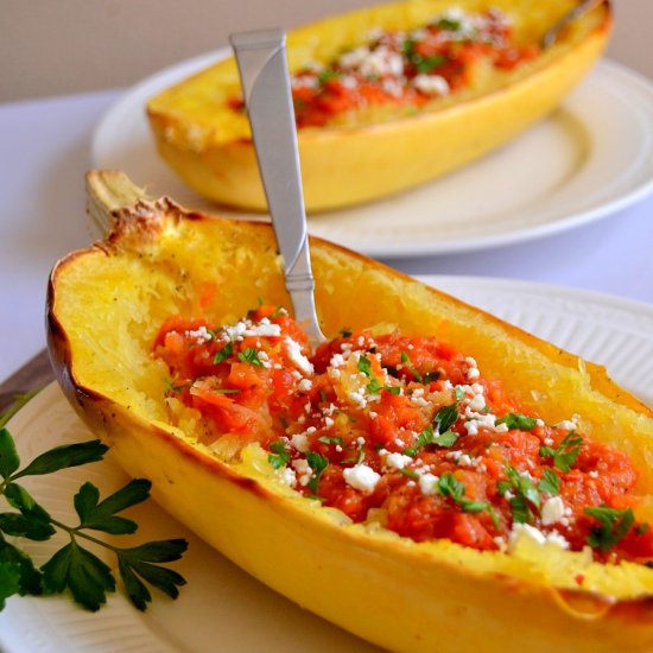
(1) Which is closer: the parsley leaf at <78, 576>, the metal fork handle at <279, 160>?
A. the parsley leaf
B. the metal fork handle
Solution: A
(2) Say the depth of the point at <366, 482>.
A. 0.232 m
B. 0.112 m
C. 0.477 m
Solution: C
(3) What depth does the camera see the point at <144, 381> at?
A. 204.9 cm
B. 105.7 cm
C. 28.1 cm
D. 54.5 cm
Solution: D
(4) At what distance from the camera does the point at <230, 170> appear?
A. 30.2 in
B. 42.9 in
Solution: A
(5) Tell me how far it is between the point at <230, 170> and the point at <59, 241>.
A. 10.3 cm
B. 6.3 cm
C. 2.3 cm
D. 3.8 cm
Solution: A
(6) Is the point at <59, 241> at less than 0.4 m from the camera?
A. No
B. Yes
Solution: A
